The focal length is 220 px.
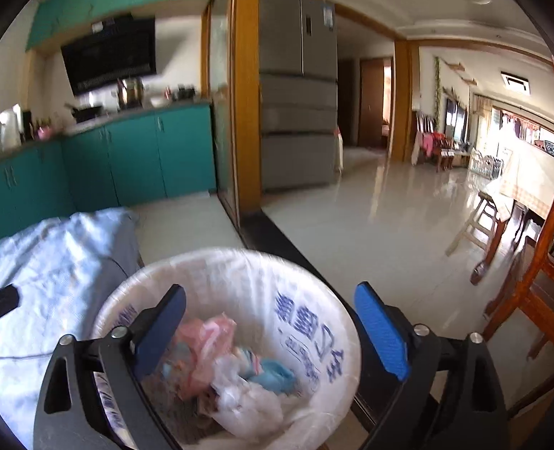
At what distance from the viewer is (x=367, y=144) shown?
4336 mm

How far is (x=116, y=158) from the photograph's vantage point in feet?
4.18

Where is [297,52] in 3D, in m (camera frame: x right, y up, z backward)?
(0.170, 1.336, -1.323)

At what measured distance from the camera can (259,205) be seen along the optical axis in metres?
1.49

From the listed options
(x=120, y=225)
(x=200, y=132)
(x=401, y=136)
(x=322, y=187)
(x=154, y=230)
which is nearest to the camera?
(x=120, y=225)

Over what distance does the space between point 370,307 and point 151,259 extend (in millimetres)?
1188

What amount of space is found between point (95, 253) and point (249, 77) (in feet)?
3.93

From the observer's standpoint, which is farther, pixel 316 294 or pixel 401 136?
pixel 401 136

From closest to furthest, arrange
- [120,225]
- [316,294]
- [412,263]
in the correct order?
[316,294], [120,225], [412,263]

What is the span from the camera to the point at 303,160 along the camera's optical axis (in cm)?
179.8

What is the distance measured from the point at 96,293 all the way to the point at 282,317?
0.25 m

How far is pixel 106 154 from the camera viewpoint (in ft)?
4.00

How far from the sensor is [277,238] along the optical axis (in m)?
1.22

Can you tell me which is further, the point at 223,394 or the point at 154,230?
the point at 154,230

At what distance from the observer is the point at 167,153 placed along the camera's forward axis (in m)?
1.45

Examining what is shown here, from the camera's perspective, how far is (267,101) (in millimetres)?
1446

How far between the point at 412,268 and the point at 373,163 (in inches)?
95.52

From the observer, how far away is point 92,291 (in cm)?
19.5

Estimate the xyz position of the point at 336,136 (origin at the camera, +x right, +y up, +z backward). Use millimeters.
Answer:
(537, 795, -1836)

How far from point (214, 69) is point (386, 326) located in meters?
1.78

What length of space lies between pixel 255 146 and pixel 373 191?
4.183ft

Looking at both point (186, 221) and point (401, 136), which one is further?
point (401, 136)

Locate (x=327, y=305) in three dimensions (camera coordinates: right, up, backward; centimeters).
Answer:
(5.7, -8.9, -22.9)
